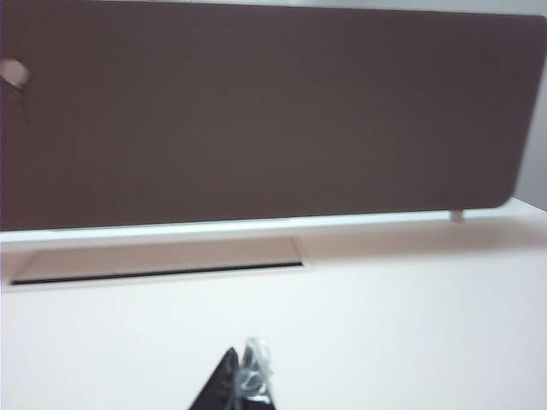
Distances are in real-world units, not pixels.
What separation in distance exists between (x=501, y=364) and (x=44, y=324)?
0.458m

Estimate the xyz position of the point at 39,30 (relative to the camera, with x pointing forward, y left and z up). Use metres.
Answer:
(0.496, 0.305, 0.222)

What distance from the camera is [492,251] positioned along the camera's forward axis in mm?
589

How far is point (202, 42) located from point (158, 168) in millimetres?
191

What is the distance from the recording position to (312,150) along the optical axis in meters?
0.613

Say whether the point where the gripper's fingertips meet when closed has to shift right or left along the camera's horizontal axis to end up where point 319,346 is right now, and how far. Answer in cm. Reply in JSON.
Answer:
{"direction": "right", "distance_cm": 4.9}

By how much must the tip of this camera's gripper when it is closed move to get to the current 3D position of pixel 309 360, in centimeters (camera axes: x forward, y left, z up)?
(27.1, -3.8, -11.0)

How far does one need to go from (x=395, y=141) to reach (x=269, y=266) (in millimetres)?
290

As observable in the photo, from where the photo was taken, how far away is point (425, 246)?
0.602m

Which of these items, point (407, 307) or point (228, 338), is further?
point (407, 307)

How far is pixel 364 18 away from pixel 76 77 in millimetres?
404

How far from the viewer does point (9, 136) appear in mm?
535

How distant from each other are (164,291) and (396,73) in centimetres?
45.3

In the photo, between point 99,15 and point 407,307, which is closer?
point 407,307

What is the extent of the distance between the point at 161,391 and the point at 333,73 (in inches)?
18.24

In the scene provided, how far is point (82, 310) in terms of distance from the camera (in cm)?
43.5

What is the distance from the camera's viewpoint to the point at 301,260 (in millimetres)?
552

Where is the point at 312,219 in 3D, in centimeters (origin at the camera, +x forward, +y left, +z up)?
(66.6, -5.8, -2.6)

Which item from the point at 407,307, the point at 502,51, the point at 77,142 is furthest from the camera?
the point at 502,51

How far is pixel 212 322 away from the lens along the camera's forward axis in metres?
0.419

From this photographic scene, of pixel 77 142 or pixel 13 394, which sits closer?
pixel 13 394

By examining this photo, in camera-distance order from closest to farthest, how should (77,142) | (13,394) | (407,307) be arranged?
(13,394) < (407,307) < (77,142)

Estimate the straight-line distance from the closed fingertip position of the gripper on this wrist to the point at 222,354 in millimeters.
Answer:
299

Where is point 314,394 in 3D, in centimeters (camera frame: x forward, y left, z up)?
(32.9, -3.0, -16.0)

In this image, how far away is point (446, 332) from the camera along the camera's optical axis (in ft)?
1.339

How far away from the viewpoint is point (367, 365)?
36.2 cm

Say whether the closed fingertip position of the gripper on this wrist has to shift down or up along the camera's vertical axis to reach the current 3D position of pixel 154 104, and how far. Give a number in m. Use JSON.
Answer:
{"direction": "up", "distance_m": 0.177}
